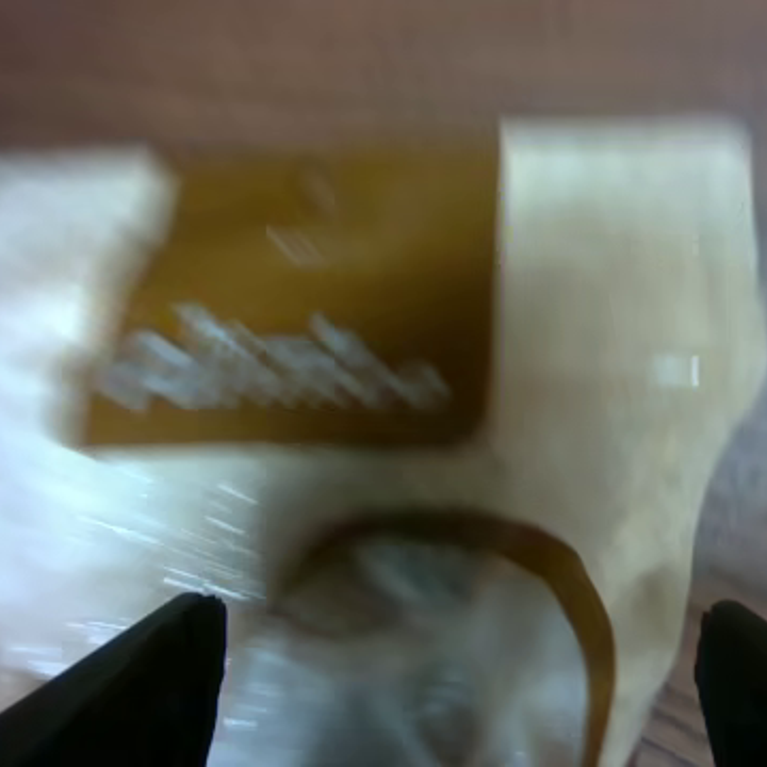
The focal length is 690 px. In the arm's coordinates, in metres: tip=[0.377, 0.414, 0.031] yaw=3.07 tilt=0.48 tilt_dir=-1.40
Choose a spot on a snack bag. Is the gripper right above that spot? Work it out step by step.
Snack bag: at (335, 384)
Where the gripper would land: (485, 579)
Gap right in the picture ≈ -0.030 m
Gap up in the picture ≈ 0.035 m
Picture right, in the arm's axes = (cos(yaw), sin(yaw)) = (cos(3.07), sin(3.07)) = (-0.997, 0.072)
Picture up, in the arm's axes = (-sin(yaw), cos(yaw)) = (-0.072, -0.997)
Move = gap right × picture right + gap up × picture up = -0.030 × (-0.997, 0.072) + 0.035 × (-0.072, -0.997) = (0.027, -0.037) m
Goal = tip + move = (0.377, 0.414) + (0.027, -0.037) = (0.404, 0.377) m
Length of the move = √(0.027² + (-0.037)²) = 0.046 m
Lined up (within 0.02 m)? 0.046 ≥ 0.02, so no
